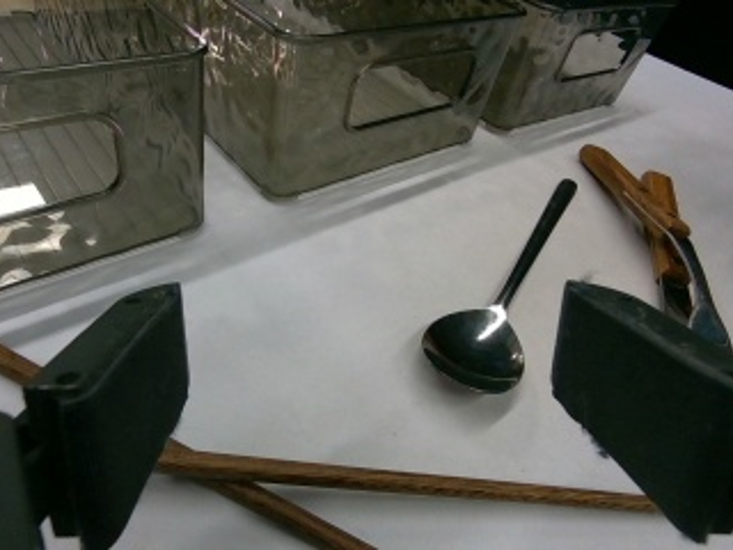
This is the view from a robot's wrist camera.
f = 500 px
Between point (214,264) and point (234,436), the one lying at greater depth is point (214,264).
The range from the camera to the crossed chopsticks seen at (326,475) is 0.14m.
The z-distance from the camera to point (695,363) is 0.07m.
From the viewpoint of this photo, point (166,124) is 0.17m away.
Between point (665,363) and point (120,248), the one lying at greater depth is point (120,248).
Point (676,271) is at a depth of 0.24m.
